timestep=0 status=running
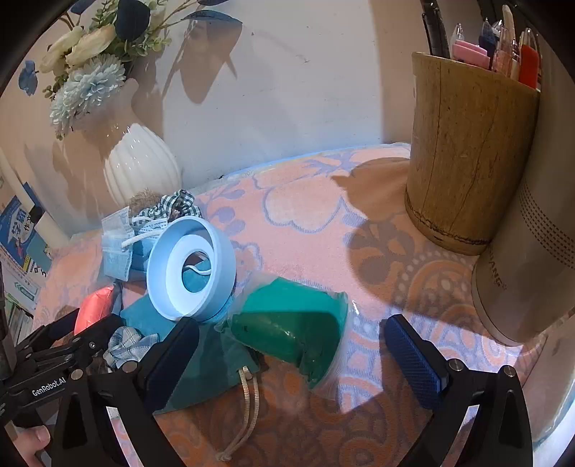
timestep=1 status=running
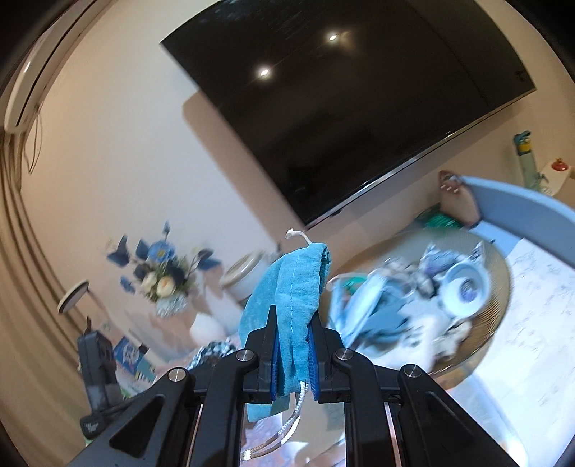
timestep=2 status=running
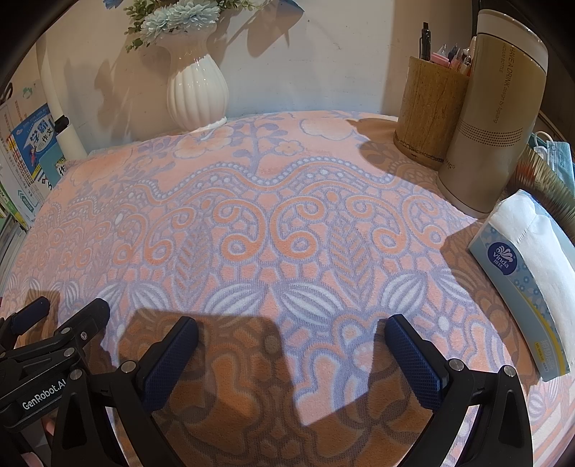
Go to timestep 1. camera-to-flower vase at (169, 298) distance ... 18.9 inches.
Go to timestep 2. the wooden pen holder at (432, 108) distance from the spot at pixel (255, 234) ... 8.2 inches.
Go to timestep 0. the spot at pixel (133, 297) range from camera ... 6.4 inches.
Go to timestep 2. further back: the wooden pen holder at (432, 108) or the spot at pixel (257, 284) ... The wooden pen holder at (432, 108).
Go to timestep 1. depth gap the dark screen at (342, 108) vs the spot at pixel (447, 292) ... 3.3 inches.
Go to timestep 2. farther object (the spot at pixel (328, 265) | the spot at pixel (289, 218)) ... The spot at pixel (289, 218).
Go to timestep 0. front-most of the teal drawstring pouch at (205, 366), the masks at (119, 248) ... The teal drawstring pouch.
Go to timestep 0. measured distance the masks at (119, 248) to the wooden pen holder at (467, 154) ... 9.2 inches.
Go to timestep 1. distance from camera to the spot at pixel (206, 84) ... 11.7 inches.
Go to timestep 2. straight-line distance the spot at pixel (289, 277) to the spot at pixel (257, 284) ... 0.8 inches.
